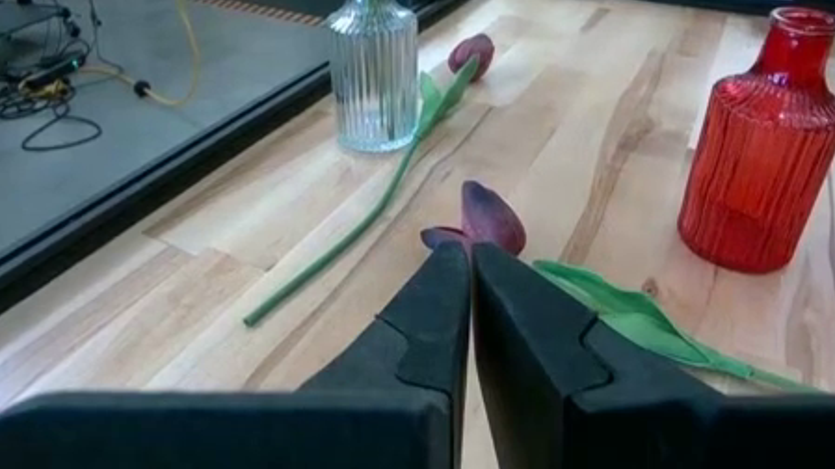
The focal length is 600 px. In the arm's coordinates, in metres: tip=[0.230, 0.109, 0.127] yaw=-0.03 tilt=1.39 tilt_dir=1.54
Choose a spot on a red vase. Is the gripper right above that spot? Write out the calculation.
Red vase: pixel (774, 121)
Spot straight below the gripper: below the image
Gap right in the image ≈ 0.153 m
Gap up in the image ≈ 0.162 m
Image right, in the arm's axes = (cos(yaw), sin(yaw)) = (cos(-0.03), sin(-0.03)) = (1.000, -0.030)
Image up, in the arm's axes = (-sin(yaw), cos(yaw)) = (0.030, 1.000)
Move = gap right × image right + gap up × image up = 0.153 × (1.000, -0.030) + 0.162 × (0.030, 1.000) = (0.158, 0.157) m
New position = tip + move = (0.230, 0.109) + (0.158, 0.157) = (0.388, 0.266) m
Length of the move = √(0.158² + 0.157²) = 0.223 m
Lined up (within 0.02 m)? 0.223 ≥ 0.02, so no
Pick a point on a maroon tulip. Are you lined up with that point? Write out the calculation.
Maroon tulip: pixel (493, 224)
Spot straight below the gripper: below the image
Gap right in the image ≈ 0.025 m
Gap up in the image ≈ 0.158 m
Image right, in the arm's axes = (cos(yaw), sin(yaw)) = (cos(-0.03), sin(-0.03)) = (1.000, -0.030)
Image up, in the arm's axes = (-sin(yaw), cos(yaw)) = (0.030, 1.000)
Move = gap right × image right + gap up × image up = 0.025 × (1.000, -0.030) + 0.158 × (0.030, 1.000) = (0.030, 0.157) m
New position = tip + move = (0.230, 0.109) + (0.030, 0.157) = (0.260, 0.266) m
Length of the move = √(0.030² + 0.157²) = 0.160 m
Lined up (within 0.02 m)? 0.160 ≥ 0.02, so no
